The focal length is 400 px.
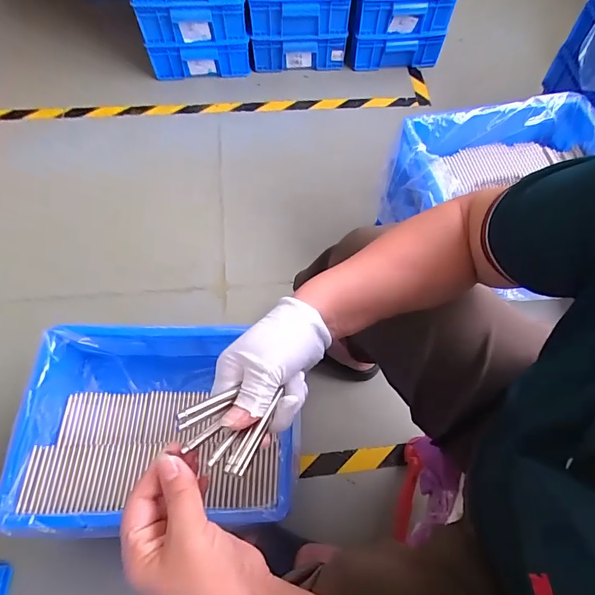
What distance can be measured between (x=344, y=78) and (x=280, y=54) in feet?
0.71

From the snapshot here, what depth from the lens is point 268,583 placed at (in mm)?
263

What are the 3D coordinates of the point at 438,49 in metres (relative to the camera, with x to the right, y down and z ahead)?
(0.446, -0.775, 1.287)

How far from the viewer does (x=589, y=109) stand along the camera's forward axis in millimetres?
804

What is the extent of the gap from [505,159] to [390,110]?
522 mm

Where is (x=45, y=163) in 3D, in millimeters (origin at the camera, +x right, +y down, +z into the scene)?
(-737, -388, 1261)

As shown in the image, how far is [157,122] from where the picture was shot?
46.73 inches

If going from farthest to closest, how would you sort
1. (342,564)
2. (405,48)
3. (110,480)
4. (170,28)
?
(405,48)
(170,28)
(110,480)
(342,564)

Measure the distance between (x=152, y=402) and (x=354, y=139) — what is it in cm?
94.9

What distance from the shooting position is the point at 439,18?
120.6cm

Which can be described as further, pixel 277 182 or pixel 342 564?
pixel 277 182

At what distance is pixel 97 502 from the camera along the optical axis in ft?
1.90

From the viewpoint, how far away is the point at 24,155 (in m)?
1.24

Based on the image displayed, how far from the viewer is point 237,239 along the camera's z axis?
119.0 centimetres

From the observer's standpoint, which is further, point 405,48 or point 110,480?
point 405,48

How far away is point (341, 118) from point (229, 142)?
0.34 metres

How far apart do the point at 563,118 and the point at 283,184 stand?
0.73 m

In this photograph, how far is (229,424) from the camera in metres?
0.29

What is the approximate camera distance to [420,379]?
44.9 cm

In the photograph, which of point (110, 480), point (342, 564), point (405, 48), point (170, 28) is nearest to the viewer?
point (342, 564)

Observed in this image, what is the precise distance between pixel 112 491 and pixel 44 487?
0.10 meters

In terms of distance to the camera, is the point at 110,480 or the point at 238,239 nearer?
the point at 110,480

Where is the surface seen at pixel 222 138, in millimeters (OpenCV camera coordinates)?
(-214, -461, 1223)
